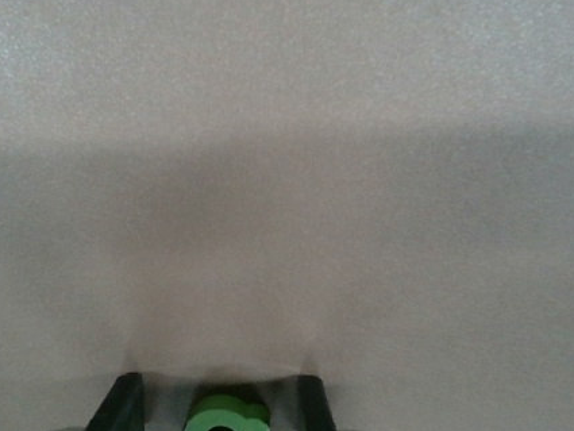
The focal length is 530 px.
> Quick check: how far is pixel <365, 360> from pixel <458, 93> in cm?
7.6
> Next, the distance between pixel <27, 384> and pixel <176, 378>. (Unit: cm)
4.4
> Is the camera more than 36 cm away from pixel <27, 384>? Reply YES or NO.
NO
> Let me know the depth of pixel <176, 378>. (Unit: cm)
14.9
